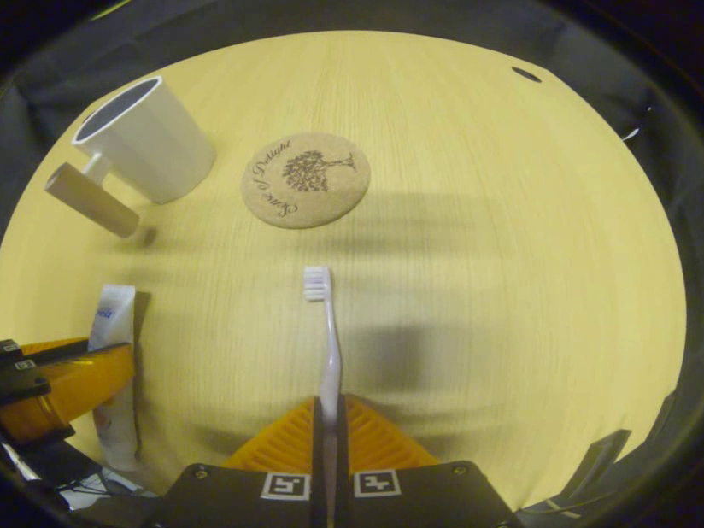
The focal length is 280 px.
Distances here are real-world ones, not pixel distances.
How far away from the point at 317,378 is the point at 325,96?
0.263 meters

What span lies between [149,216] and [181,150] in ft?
0.228

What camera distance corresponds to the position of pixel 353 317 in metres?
0.148

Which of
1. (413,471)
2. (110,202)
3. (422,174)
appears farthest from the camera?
(422,174)

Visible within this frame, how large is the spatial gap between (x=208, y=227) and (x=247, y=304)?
6.9 cm

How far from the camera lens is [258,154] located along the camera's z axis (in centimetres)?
18.4

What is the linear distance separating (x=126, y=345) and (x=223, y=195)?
0.444 feet

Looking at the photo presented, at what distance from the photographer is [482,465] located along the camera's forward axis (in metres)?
0.113

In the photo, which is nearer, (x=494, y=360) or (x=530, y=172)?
(x=494, y=360)

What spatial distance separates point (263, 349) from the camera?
0.461 feet

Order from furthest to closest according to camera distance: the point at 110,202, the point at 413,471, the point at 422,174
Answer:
the point at 422,174 → the point at 110,202 → the point at 413,471

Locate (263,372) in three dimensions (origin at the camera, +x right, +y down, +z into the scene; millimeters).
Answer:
(-49, 68, 136)

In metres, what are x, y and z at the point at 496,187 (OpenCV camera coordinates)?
(0.109, -0.066, 0.178)

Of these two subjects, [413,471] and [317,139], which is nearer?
[413,471]

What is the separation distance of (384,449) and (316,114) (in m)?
0.262

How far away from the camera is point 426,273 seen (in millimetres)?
156

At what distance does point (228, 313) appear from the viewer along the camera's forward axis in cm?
14.8

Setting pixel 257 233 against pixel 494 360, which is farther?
pixel 257 233

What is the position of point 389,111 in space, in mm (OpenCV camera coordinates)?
(36, -153, 205)

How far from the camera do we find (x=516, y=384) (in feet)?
0.432

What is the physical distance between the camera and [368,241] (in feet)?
0.535

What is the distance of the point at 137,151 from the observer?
0.380ft

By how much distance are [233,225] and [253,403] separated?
0.417 feet
